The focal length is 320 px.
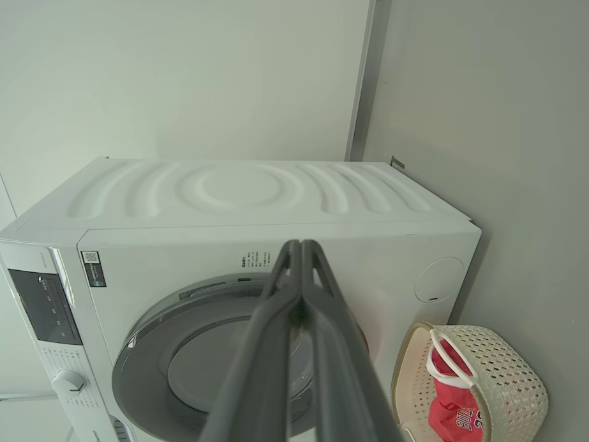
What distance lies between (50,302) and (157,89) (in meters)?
0.644

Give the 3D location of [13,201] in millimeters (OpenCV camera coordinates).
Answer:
(-891, -64, 947)

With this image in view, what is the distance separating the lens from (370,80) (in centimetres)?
98.4

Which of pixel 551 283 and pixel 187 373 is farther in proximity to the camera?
pixel 187 373

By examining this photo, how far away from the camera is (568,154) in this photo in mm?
407

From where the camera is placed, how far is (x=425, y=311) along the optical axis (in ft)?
1.824

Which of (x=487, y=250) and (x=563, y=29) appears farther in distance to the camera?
(x=487, y=250)

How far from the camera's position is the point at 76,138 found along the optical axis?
892 millimetres

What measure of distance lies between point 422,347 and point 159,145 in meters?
0.888

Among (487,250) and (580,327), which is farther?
(487,250)

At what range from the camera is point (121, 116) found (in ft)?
2.924

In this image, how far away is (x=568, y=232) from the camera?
0.405m

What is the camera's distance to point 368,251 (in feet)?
1.599

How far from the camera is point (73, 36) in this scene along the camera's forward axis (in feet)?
2.606

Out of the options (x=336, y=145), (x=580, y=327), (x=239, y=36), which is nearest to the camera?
(x=580, y=327)

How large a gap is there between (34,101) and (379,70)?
97.1cm

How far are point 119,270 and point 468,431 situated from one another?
590 millimetres

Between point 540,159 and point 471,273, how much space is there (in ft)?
0.777

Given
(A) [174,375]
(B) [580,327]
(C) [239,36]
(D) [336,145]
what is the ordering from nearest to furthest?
(B) [580,327], (A) [174,375], (C) [239,36], (D) [336,145]

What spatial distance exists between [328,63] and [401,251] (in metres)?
0.648

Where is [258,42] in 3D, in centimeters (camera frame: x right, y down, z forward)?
(-10.0, -48.3, 87.5)

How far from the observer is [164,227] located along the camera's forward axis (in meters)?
0.473

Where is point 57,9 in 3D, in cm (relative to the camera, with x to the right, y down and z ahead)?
(-58.6, -52.4, 76.7)
